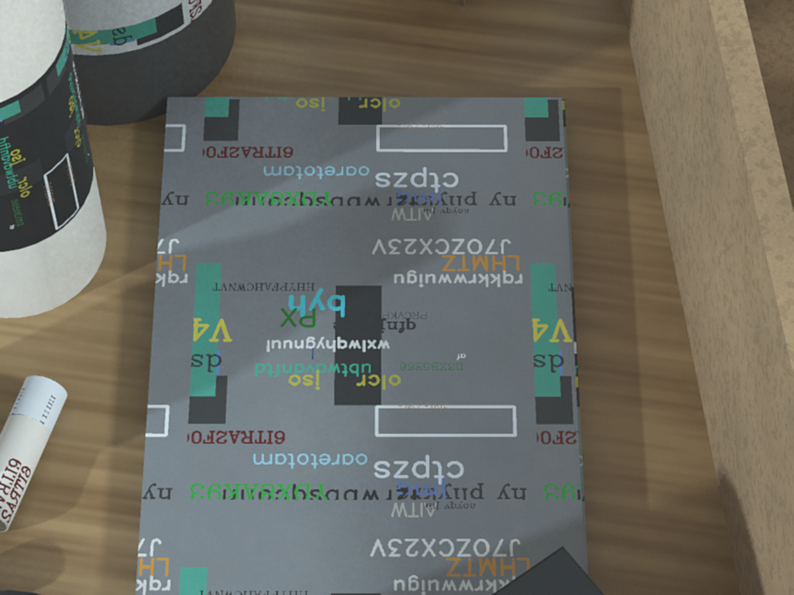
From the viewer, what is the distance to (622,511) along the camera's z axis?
0.718 metres

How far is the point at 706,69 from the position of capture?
26.95 inches

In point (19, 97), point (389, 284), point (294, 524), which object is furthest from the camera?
point (389, 284)

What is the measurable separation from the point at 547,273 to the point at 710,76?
103 millimetres

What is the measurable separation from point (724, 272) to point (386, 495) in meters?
0.125

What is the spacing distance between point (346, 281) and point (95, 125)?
11.4 centimetres

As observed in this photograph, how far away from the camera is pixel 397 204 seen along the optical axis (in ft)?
2.513

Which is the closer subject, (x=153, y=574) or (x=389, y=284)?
(x=153, y=574)

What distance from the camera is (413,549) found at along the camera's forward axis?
69.9 centimetres

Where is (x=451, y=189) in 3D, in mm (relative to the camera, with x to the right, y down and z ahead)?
(18, -36, 769)

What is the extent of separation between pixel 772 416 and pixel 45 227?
0.778ft

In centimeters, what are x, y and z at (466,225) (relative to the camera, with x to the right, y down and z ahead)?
(2.3, -2.4, 76.2)

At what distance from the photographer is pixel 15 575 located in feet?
2.314

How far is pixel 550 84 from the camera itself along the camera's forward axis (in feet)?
2.644

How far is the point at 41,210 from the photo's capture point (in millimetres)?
710

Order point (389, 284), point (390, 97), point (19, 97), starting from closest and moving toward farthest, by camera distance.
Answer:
point (19, 97)
point (389, 284)
point (390, 97)

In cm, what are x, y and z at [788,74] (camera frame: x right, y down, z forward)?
(13.8, -7.9, 80.5)

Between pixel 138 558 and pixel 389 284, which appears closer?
pixel 138 558

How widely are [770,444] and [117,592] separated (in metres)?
0.206

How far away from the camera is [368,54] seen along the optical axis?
2.666ft

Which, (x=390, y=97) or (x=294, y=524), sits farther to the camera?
(x=390, y=97)

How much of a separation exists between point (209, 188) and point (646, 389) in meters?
0.161

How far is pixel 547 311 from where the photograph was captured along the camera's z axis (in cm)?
74.4
